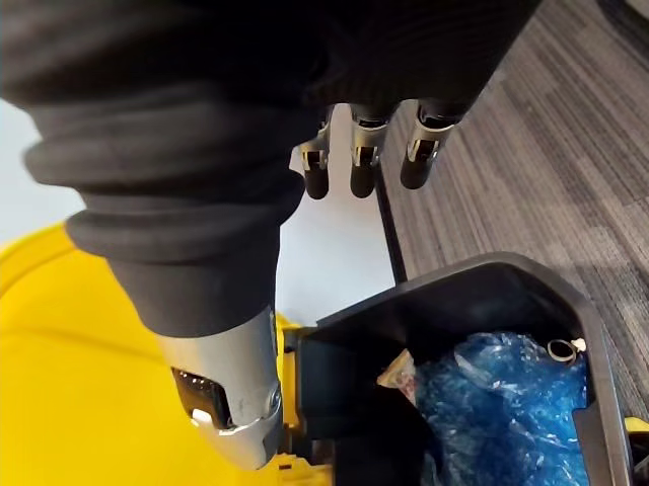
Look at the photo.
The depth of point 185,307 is 0.060 m.
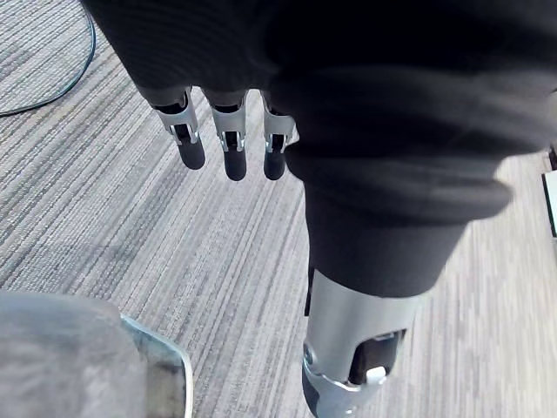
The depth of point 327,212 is 0.069 m.
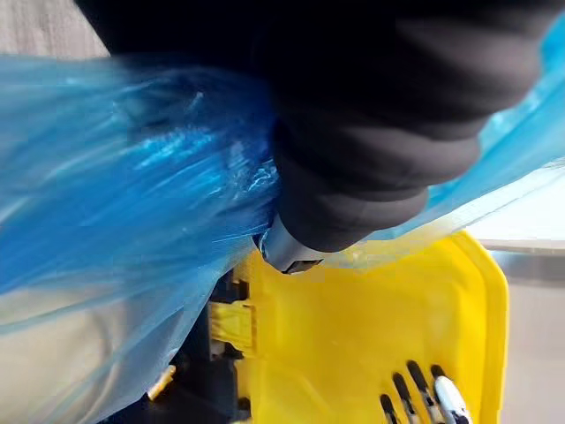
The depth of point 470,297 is 0.218 m.
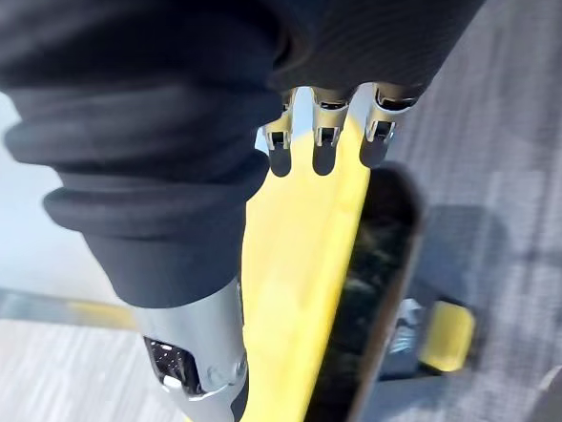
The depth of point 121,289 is 0.062 m.
